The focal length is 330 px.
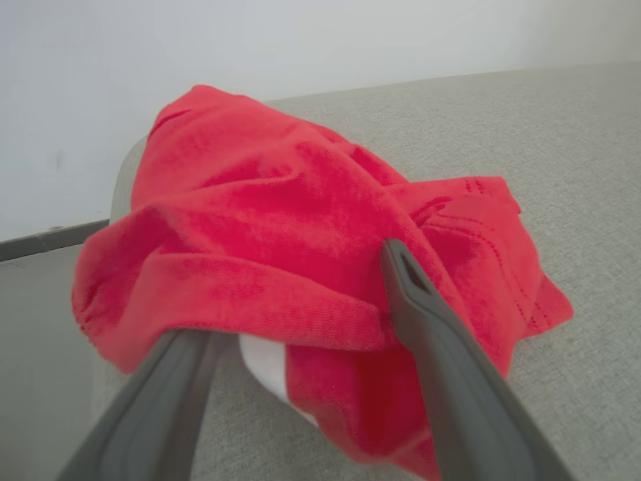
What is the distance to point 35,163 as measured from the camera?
21.68 inches

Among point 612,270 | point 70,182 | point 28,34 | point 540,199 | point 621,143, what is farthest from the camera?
point 70,182

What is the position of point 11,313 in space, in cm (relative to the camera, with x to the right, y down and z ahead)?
(-60.7, 14.2, 58.9)

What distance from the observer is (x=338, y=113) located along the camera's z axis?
0.35 metres

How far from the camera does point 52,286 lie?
0.64 metres

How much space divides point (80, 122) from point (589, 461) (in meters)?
0.72

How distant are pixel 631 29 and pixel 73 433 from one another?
136.5 cm

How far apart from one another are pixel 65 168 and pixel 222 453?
0.65 m

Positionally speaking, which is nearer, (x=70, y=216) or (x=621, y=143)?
(x=621, y=143)

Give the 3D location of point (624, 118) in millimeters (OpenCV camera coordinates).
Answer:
(293, -117, 334)

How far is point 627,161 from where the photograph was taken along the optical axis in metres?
0.28

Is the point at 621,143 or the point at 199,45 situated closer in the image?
the point at 621,143

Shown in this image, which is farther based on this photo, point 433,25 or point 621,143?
point 433,25

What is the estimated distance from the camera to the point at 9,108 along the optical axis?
48.6 cm

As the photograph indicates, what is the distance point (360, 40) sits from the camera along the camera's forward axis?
608 millimetres

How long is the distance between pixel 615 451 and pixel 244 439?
16.6 cm

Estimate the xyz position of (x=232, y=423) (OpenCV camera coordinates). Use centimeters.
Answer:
(-4.2, 8.8, 15.0)

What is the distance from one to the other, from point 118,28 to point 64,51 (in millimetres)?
87

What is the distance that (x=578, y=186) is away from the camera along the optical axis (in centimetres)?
25.6

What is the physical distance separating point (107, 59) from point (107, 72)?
0.061 ft

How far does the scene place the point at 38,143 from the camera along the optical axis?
1.752 ft

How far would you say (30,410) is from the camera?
1.535ft

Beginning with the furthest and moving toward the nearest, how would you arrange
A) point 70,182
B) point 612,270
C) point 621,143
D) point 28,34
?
point 70,182 > point 28,34 > point 621,143 > point 612,270
